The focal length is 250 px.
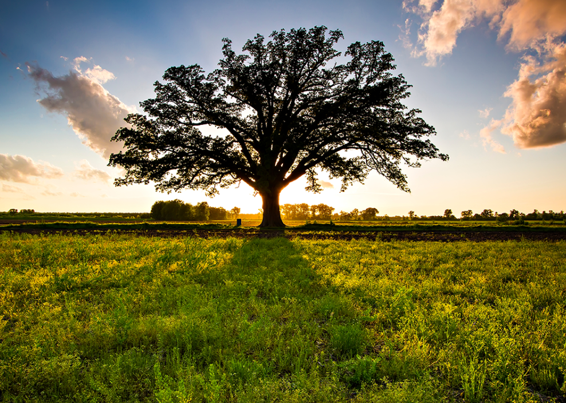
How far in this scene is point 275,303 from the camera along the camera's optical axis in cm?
424

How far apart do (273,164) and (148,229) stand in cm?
1220

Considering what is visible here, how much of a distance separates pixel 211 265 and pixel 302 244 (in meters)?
4.61

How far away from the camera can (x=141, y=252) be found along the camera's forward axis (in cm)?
808

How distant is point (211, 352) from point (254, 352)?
19.8 inches

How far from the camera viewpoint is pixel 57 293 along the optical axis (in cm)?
469

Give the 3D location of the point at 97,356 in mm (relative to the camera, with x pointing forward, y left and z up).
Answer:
(2929, 2205, -1840)

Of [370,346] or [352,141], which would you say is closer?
[370,346]

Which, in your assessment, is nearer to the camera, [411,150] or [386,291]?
[386,291]

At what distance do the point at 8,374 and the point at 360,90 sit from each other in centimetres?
2485

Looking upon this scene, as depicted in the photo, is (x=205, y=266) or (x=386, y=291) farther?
(x=205, y=266)

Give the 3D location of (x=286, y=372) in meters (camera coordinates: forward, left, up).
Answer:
(2.63, -0.03, -1.81)

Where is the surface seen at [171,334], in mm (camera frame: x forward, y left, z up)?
(3193, 1442, -1710)

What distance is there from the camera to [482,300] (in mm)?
4537

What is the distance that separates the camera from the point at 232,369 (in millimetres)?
2557

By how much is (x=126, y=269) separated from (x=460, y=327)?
6.80 m

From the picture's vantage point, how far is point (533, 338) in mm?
3124

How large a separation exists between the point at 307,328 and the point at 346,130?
21.3m

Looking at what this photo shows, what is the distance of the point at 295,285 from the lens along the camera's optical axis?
507 cm

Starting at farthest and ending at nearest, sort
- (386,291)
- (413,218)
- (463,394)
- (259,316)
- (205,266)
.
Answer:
(413,218) > (205,266) > (386,291) > (259,316) > (463,394)

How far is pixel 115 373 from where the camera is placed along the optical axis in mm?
2407

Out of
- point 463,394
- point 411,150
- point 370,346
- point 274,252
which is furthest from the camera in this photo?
point 411,150

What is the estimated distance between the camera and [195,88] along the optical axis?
23244 millimetres
